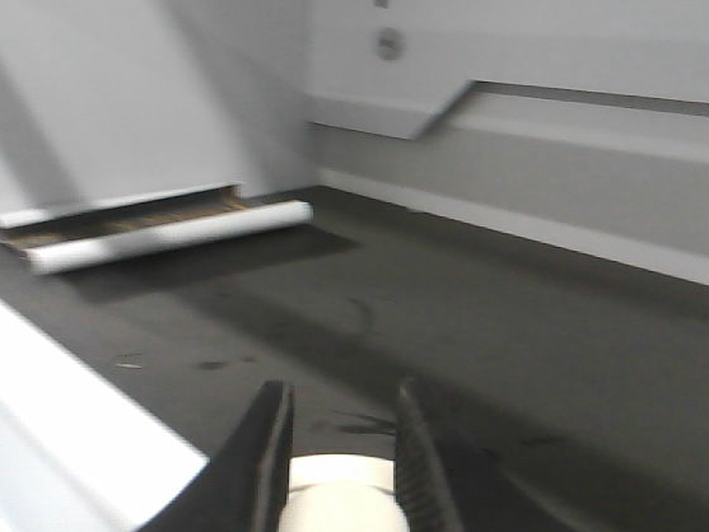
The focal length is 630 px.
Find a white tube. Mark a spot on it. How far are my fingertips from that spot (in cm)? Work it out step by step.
Where the fingertips would meet: at (346, 431), depth ≈ 12.0 cm
White tube: at (85, 252), depth ≈ 78.3 cm
Forward = object depth − fingertip depth = 78.3 − 12.0 = 66.3 cm
Right of the fingertips ≈ -32.2 cm
Down from the fingertips ≈ -5.7 cm
Straight-line distance = √(forward² + right² + down²) = √(66.3² + (-32.2)² + (-5.7)²) = 73.9 cm
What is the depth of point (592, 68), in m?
0.866
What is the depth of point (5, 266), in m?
0.790
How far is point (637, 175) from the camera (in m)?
0.879
